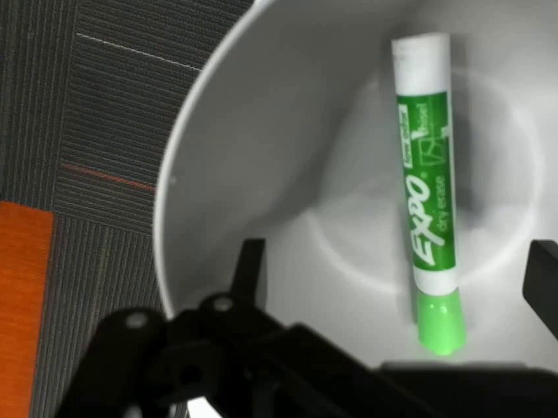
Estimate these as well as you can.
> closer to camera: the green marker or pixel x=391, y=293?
the green marker
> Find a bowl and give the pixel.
x=242, y=163
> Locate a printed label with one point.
x=425, y=172
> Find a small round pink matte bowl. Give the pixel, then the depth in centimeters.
not in this picture
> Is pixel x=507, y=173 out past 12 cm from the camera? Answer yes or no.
yes
